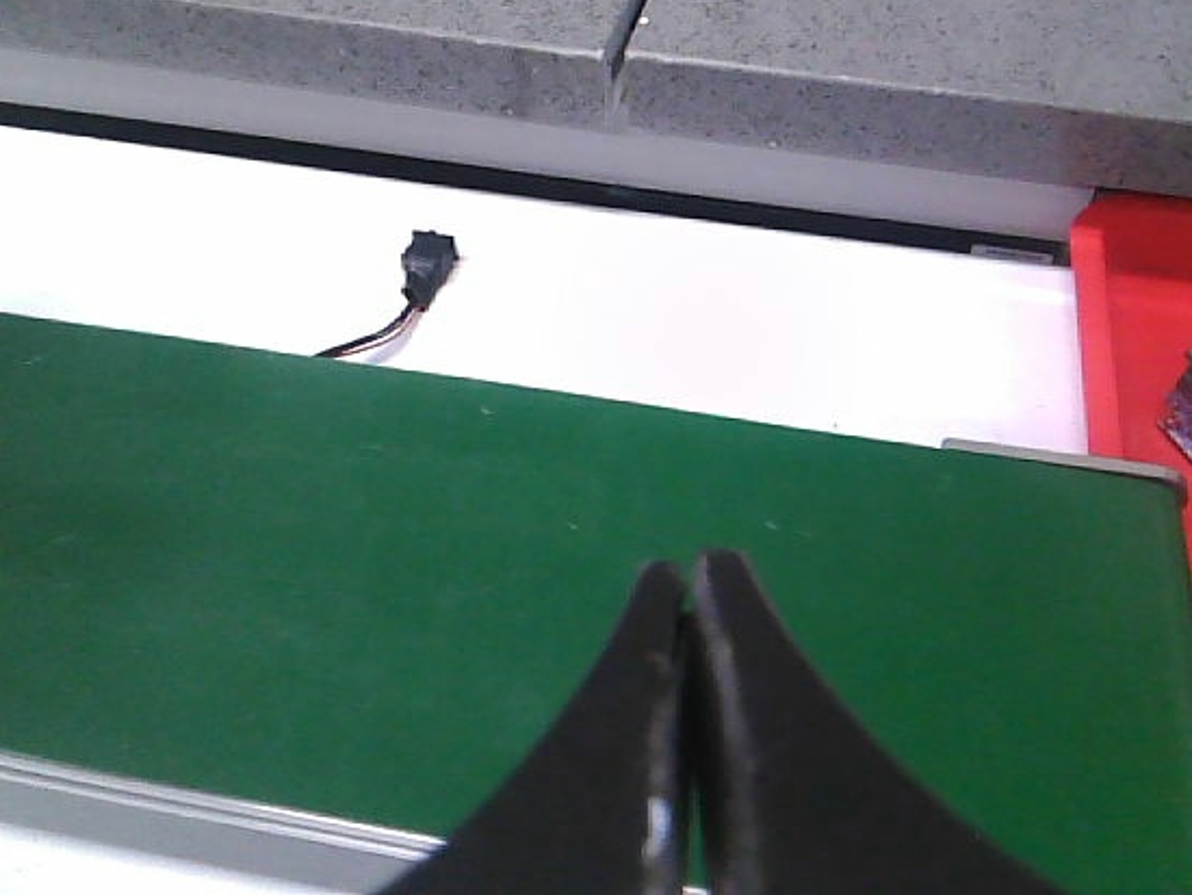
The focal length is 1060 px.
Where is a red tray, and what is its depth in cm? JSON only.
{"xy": [1158, 261], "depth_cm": 49.5}
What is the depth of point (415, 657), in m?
0.305
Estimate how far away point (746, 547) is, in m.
0.329
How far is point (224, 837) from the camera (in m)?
0.297
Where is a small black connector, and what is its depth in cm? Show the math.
Location: (432, 256)
Edge pixels: (410, 303), (440, 235)
Apparent size = √((440 − 410)² + (303 − 235)²) = 74 px
Real size ≈ 3.6 cm
Depth = focal length × real size ÷ apparent size = 1060 × 3.6 ÷ 74 = 51.6 cm
